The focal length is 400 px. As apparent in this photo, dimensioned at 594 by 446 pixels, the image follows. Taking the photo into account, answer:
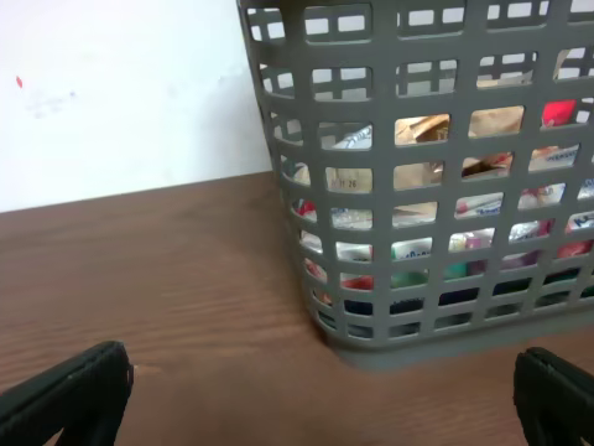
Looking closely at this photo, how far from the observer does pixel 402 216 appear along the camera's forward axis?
21.2cm

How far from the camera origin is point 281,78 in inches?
7.47

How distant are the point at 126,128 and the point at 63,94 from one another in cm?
8.2

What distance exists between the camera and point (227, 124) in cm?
58.9

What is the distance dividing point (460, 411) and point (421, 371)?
0.039m

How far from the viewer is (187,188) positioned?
598mm

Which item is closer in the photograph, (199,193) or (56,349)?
(56,349)

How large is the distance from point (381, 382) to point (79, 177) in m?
0.509

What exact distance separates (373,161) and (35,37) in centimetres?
50.9

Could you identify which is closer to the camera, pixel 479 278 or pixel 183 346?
pixel 479 278

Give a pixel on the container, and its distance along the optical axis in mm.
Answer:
(480, 297), 250 mm

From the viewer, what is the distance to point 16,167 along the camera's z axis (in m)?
0.565

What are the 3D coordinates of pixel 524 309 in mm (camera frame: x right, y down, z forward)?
(156, 59, 266)

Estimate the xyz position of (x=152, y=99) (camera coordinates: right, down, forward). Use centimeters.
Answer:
(-19.4, -16.7, 55.5)

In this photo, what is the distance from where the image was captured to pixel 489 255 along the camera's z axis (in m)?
0.226

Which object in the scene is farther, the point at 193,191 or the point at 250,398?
the point at 193,191

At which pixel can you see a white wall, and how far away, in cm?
(86,99), 54.0 cm

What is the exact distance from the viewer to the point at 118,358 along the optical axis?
95 millimetres

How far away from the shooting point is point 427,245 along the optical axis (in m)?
0.221
